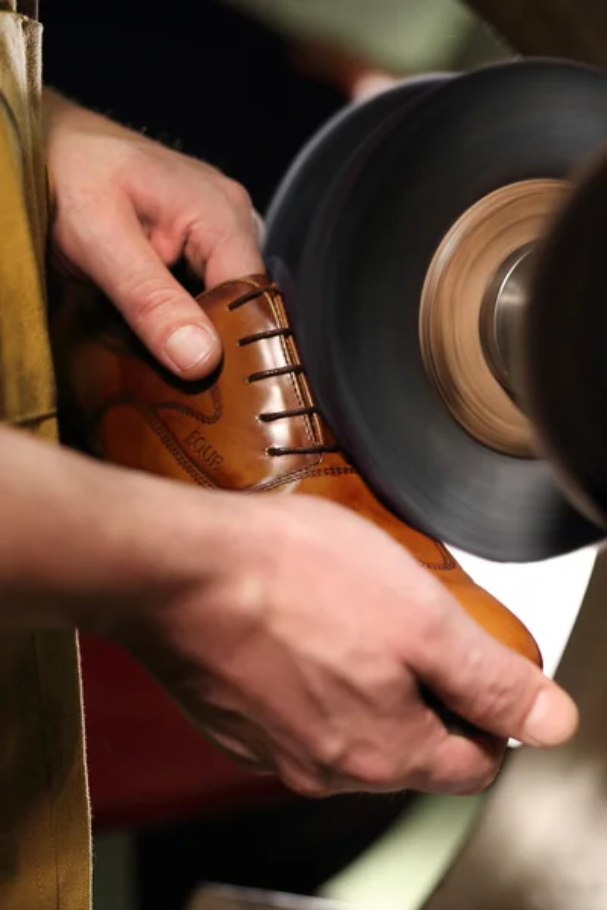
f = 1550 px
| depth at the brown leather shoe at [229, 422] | 65.3 cm. |
